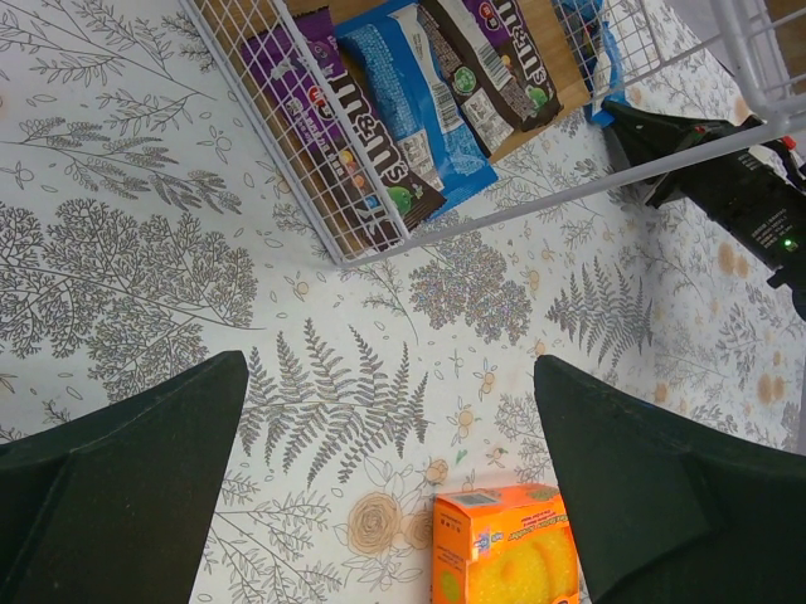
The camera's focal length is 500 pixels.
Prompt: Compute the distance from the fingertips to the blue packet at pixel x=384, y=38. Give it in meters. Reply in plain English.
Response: From the fingertips, the distance to the blue packet at pixel x=384, y=38 comes to 0.24 meters.

